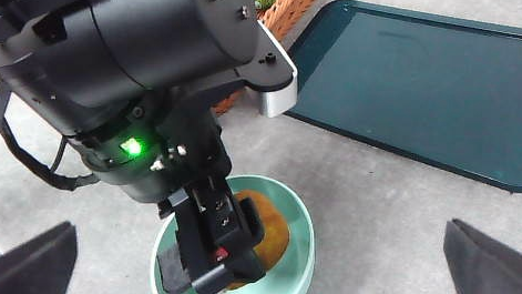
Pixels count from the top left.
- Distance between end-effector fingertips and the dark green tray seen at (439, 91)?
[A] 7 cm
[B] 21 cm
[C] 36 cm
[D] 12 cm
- C
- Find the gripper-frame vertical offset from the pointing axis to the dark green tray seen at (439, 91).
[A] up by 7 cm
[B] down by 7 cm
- B
